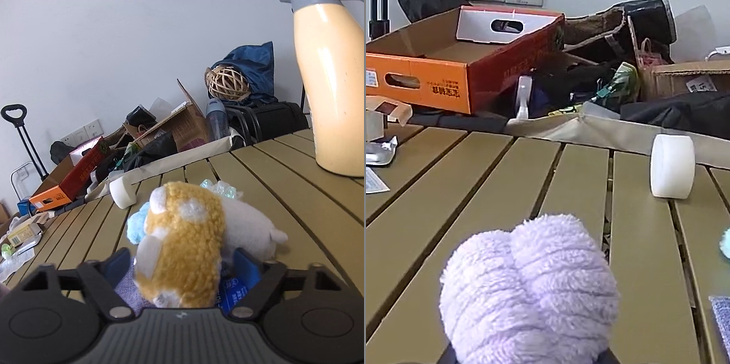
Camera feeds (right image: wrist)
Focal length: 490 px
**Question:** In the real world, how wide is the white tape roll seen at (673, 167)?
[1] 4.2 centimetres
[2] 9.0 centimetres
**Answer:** [1] 4.2 centimetres

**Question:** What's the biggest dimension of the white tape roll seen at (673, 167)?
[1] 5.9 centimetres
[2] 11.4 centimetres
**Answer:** [1] 5.9 centimetres

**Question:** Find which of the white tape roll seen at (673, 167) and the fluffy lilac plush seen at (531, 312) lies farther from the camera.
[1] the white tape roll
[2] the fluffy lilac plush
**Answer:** [1] the white tape roll

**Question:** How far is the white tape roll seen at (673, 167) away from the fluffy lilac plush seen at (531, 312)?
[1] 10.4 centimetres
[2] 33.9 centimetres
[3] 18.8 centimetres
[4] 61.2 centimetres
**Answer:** [2] 33.9 centimetres

